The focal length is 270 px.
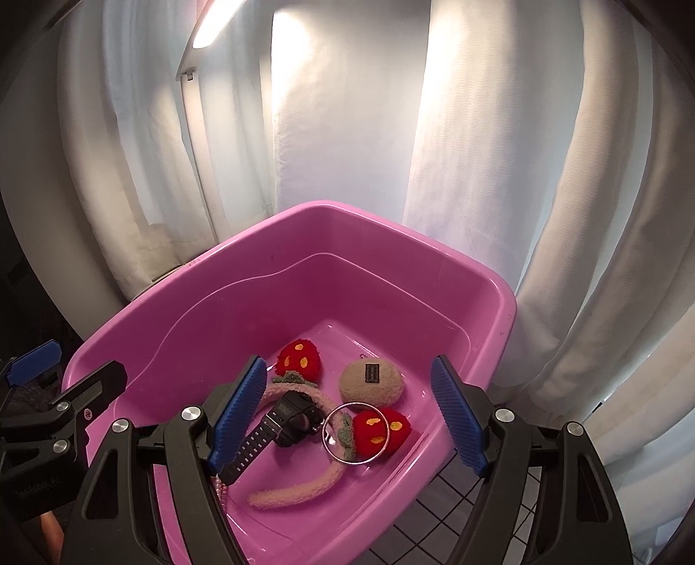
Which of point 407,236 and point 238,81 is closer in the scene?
point 407,236

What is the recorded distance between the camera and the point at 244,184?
454mm

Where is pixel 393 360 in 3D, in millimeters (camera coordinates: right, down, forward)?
(54, 86, 332)

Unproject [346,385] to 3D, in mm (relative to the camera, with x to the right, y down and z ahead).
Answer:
(-5, 102, 284)

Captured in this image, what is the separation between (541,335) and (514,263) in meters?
0.072

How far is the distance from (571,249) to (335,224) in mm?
233

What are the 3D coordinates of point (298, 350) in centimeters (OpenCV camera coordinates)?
(-6.4, 6.9, 31.5)

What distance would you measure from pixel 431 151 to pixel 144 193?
499 millimetres

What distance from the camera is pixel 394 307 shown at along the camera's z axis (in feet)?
0.949

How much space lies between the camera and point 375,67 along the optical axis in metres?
0.205

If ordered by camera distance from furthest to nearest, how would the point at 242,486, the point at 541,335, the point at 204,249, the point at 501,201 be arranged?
1. the point at 204,249
2. the point at 242,486
3. the point at 541,335
4. the point at 501,201

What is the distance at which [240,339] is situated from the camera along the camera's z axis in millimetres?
283

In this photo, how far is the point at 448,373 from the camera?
0.095 meters

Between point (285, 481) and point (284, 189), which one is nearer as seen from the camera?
point (285, 481)

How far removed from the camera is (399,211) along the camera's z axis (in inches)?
12.35

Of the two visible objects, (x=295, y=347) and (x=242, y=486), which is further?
(x=295, y=347)

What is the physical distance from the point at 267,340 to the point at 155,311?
0.153 meters

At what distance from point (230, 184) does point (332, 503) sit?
512mm

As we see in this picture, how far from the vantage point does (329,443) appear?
9.85 inches

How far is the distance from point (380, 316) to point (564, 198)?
0.234 m

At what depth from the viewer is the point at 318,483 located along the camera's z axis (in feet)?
0.694

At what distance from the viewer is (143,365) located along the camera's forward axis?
0.192m

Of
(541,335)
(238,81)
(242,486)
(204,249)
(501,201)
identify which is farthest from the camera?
(204,249)
